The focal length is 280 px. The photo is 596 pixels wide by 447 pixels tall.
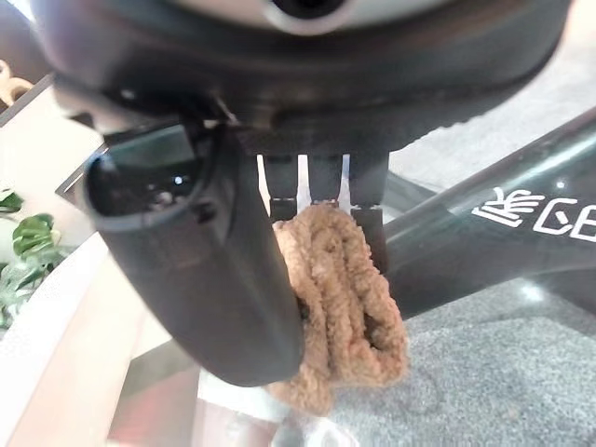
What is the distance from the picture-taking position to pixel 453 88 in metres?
0.050

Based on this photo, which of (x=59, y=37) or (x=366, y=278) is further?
(x=366, y=278)

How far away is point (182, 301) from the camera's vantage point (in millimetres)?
60

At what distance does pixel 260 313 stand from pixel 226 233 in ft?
0.079

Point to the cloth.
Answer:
(341, 306)

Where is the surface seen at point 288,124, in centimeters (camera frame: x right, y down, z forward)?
(-0.2, -2.2, 5.6)

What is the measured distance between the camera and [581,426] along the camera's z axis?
0.436 ft

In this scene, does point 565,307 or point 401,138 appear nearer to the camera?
point 401,138

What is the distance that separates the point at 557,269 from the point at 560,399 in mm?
73

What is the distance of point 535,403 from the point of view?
0.147 metres

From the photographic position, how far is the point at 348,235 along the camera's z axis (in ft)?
0.335

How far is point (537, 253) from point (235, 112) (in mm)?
155

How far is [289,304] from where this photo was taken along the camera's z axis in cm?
8.0

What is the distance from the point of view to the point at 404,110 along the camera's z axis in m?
0.054

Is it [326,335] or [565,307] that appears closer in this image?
[326,335]

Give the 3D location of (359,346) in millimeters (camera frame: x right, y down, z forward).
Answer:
(20, 36, 89)

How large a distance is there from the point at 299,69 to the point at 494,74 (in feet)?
0.113

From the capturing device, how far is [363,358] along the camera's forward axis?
0.089 meters
